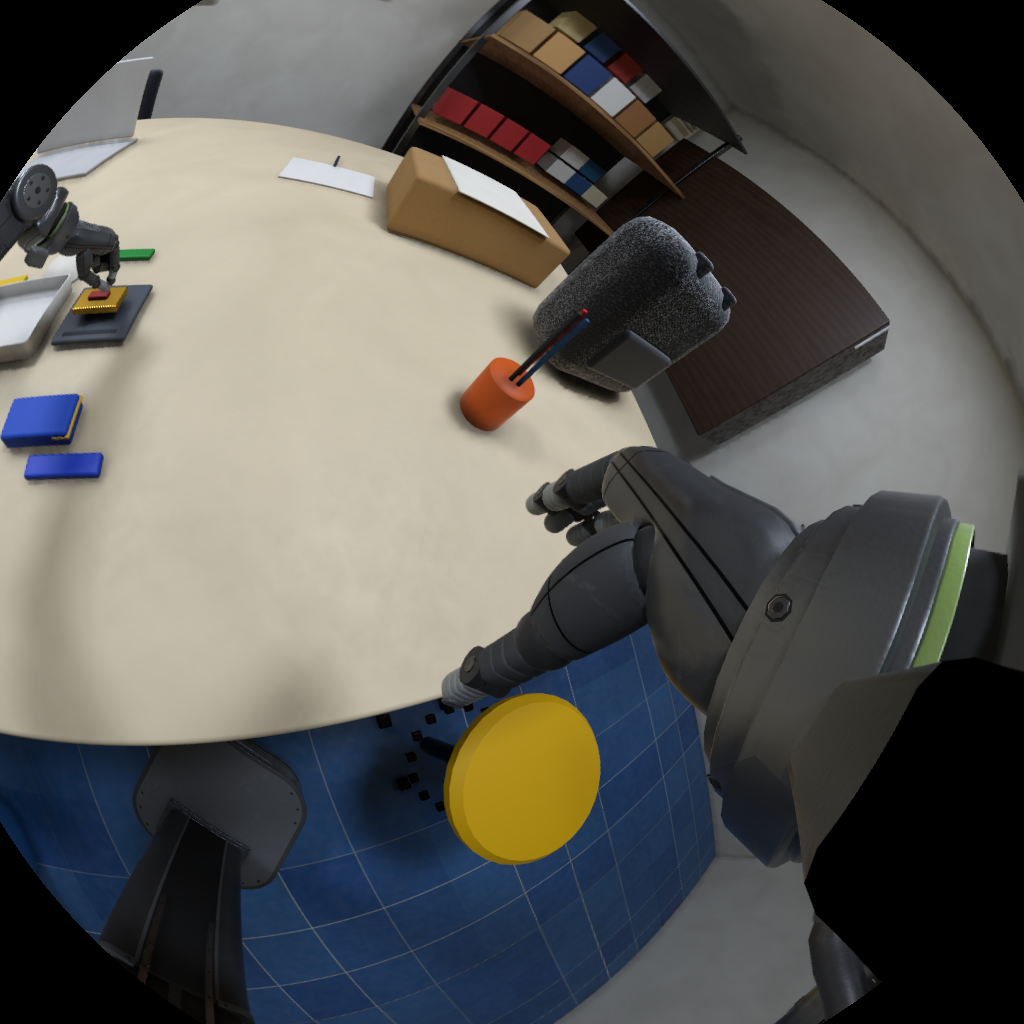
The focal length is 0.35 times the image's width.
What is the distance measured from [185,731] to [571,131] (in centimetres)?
355.8

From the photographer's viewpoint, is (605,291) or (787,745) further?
(605,291)

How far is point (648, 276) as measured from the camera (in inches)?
22.22

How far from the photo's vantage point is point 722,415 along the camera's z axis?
1.66 meters

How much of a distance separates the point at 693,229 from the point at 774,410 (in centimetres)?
127.1

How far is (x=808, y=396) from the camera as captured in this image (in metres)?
1.62

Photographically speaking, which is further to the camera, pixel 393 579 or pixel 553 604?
pixel 393 579

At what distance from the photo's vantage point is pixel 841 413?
146.2 cm

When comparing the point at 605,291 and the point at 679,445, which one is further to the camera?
the point at 679,445

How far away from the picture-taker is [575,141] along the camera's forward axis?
1.74m

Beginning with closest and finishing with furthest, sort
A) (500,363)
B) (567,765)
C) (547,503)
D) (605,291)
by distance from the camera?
(547,503), (500,363), (605,291), (567,765)

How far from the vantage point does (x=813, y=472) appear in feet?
5.39

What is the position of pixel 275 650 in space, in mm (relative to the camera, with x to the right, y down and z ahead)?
(-244, 143, 297)

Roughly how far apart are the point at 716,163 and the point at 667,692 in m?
3.67

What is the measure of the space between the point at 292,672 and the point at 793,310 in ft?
7.50

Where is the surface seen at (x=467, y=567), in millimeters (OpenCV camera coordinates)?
(-61, 75, 484)

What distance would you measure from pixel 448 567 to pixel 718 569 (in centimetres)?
43.4

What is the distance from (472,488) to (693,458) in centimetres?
223.1

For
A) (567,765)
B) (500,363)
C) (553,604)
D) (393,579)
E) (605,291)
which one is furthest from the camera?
(567,765)

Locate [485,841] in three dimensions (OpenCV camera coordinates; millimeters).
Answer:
(-53, 664, 511)

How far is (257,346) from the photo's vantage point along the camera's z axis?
1.289 ft

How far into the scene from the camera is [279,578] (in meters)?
0.33

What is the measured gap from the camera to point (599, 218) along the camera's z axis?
6.687 feet
